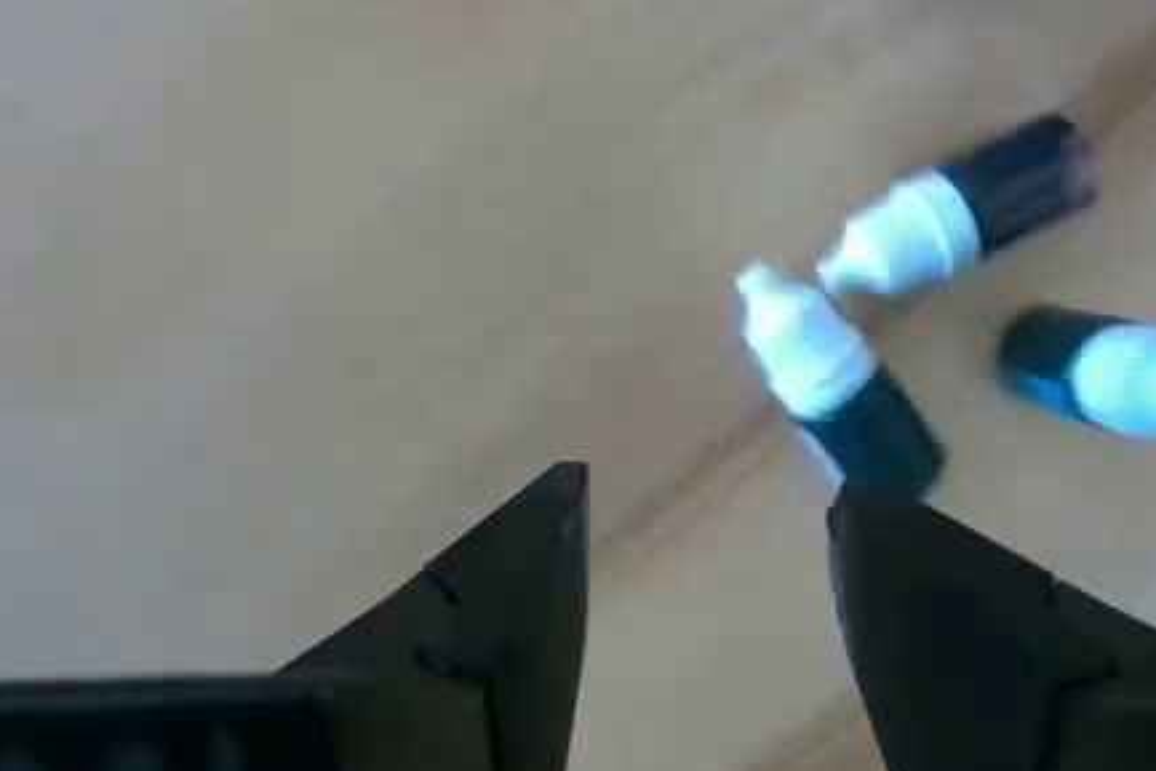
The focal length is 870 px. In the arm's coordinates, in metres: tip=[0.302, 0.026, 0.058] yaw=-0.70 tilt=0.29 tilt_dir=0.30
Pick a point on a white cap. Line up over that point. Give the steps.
White cap: pixel (807, 345)
Where the gripper would land: (675, 455)
Gap right in the image ≈ 0.020 m
Gap up in the image ≈ 0.018 m
Image right, in the arm's axes = (cos(yaw), sin(yaw)) = (cos(-0.70), sin(-0.70)) = (0.765, -0.644)
Image up, in the arm's axes = (-sin(yaw), cos(yaw)) = (0.644, 0.765)
Move = gap right * image right + gap up * image up = 0.020 * (0.765, -0.644) + 0.018 * (0.644, 0.765) = (0.027, 0.001) m
New position = tip + move = (0.302, 0.026) + (0.027, 0.001) = (0.329, 0.027) m
Distance to move = sqrt(0.027^2 + 0.001^2) = 0.027 m
Already lined up (within 0.02 m)? 0.027 >= 0.02, so no
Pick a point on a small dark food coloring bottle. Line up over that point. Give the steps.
Small dark food coloring bottle: pixel (967, 204)
Where the gripper would land: (675, 455)
Gap right in the image ≈ 0.044 m
Gap up in the image ≈ 0.040 m
Image right, in the arm's axes = (cos(yaw), sin(yaw)) = (cos(-0.70), sin(-0.70)) = (0.765, -0.644)
Image up, in the arm's axes = (-sin(yaw), cos(yaw)) = (0.644, 0.765)
Move = gap right * image right + gap up * image up = 0.044 * (0.765, -0.644) + 0.040 * (0.644, 0.765) = (0.059, 0.002) m
New position = tip + move = (0.302, 0.026) + (0.059, 0.002) = (0.361, 0.028) m
Distance to move = sqrt(0.059^2 + 0.002^2) = 0.059 m
Already lined up (within 0.02 m)? 0.059 >= 0.02, so no
